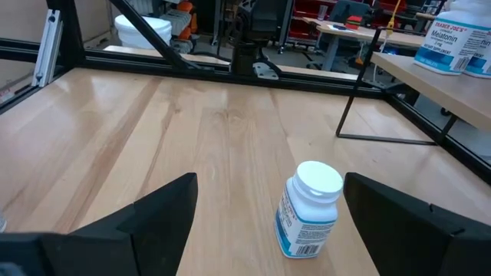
the move, not forward, that aims the claw at the white bottle @ [305, 218] (centimetres)? Just the number. Use signs: + is left and up. [-3.7, -7.4]
Question for the scene: gripper goes 8 cm ahead in its facing direction — is the white bottle @ [305, 218] still beyond it? (yes/no) no
